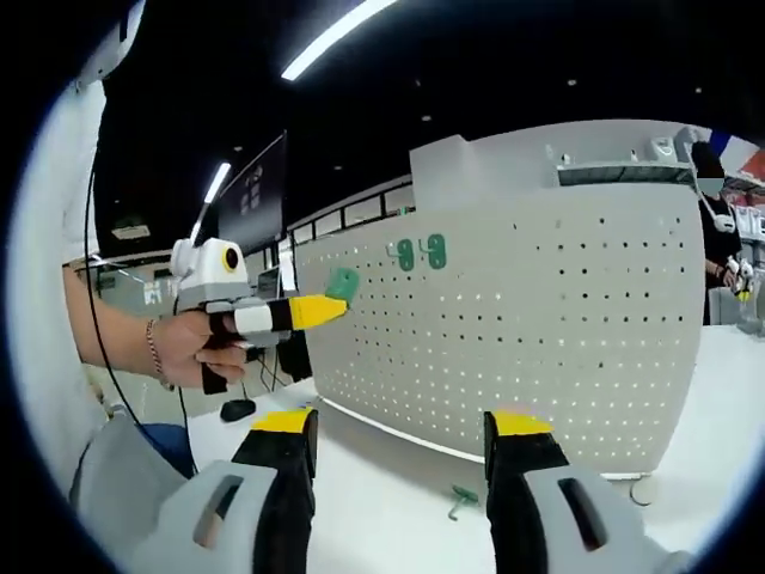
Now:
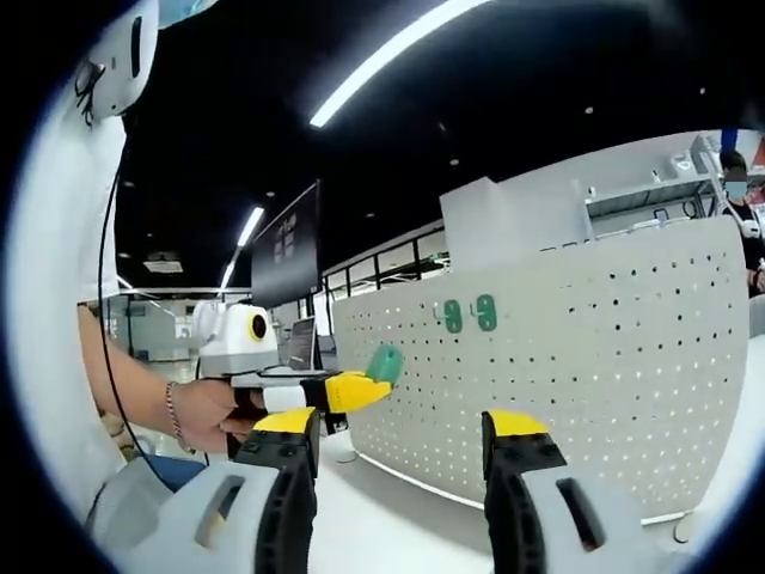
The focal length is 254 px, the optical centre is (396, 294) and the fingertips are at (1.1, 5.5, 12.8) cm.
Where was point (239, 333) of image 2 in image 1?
[214, 264]
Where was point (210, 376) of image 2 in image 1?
[188, 307]
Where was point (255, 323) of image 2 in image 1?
[228, 255]
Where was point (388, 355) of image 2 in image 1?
[345, 277]
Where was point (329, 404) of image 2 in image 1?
[292, 321]
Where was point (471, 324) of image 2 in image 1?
[422, 262]
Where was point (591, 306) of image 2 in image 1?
[541, 252]
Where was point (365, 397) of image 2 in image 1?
[323, 314]
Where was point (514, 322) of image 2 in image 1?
[464, 261]
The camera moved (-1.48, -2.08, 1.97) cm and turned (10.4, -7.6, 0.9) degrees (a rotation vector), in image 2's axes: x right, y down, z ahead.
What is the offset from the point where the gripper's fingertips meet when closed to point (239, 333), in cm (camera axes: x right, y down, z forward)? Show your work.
Same point in image 1: (214, 264)
Lens distortion: too large to triangulate
Estimated depth ≈ 19.0 cm
Right of the camera ≈ -13.7 cm
Down from the camera ≈ 3.4 cm
Offset = (right, down, depth) - fingertips = (-13.7, 3.4, 19.0) - (1.1, 5.5, 12.8) = (-14.8, -2.1, 6.2) cm
Between the fingers? no
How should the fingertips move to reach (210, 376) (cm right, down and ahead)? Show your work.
Same point in image 1: (188, 307)
Lens distortion: too large to triangulate
Estimated depth ≈ 17.3 cm
Right of the camera ≈ -16.6 cm
Down from the camera ≈ 7.3 cm
Offset = (right, down, depth) - fingertips = (-16.6, 7.3, 17.3) - (1.1, 5.5, 12.8) = (-17.7, 1.8, 4.5) cm
Between the fingers? no
